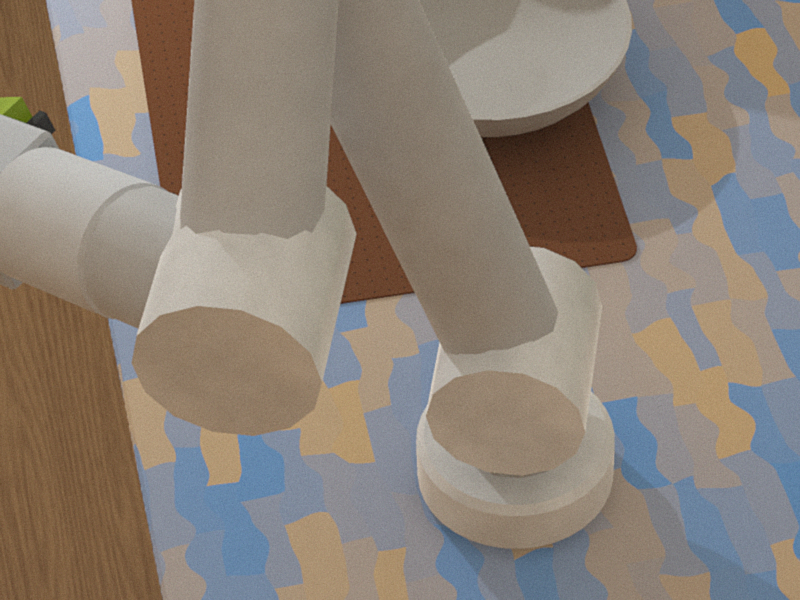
From where this photo was taken, how far away is the bowl at column 529, row 56 (cm)? Answer in a sentence.
Its depth is about 155cm.
From where this photo was taken, how far away is point column 447, row 498 (cm)? Answer in a sentence.
Its depth is about 128cm.
From where this photo was taken, how far away is point column 155, row 213 (cm)? Answer in a sentence.
Its depth is about 106cm.
From where this photo was taken, how far away is point column 533, row 68 (cm)? Answer in a sentence.
Its depth is about 154cm.
From where this photo was taken, how far away is point column 215, row 10 (cm)? Answer in a sentence.
Its depth is about 103cm.
From where this photo was taken, how far away is point column 410, row 318 (cm)? Answer in a sentence.
Its depth is about 141cm.
Give me the range from the camera to point column 247, row 251. [cm] Tell me briefly.
Somewhere near 101cm.
